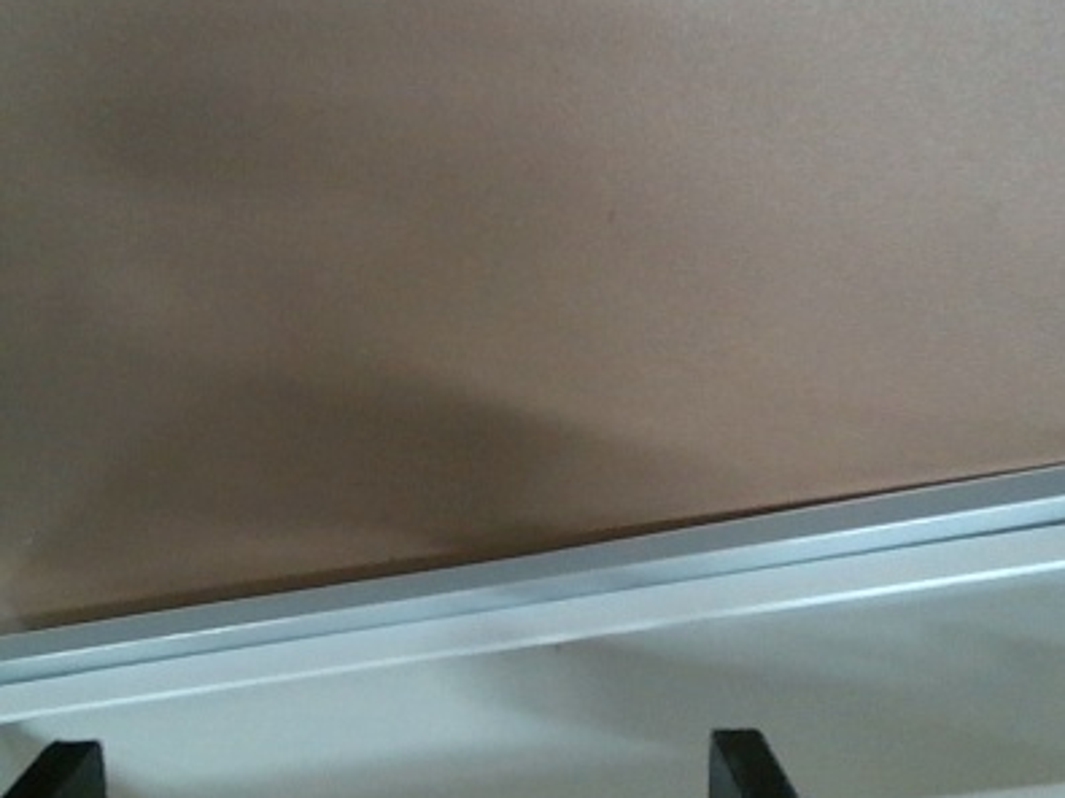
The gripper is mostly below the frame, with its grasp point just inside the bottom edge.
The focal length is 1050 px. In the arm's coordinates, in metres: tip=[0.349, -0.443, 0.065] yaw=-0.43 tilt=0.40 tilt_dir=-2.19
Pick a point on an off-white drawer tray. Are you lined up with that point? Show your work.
Off-white drawer tray: pixel (688, 634)
Where the gripper would land: (457, 497)
Offset right in the image ≈ 0.047 m
Offset up in the image ≈ -0.012 m
Image right, in the arm's axes = (cos(yaw), sin(yaw)) = (cos(-0.43), sin(-0.43)) = (0.909, -0.417)
Image up, in the arm's axes = (-sin(yaw), cos(yaw)) = (0.417, 0.909)
Move = offset right * image right + offset up * image up = 0.047 * (0.909, -0.417) + (-0.012) * (0.417, 0.909) = (0.038, -0.031) m
New position = tip + move = (0.349, -0.443) + (0.038, -0.031) = (0.387, -0.474) m
Distance to move = sqrt(0.038^2 + (-0.031)^2) = 0.049 m
Lined up (within 0.02 m)? 0.049 >= 0.02, so no
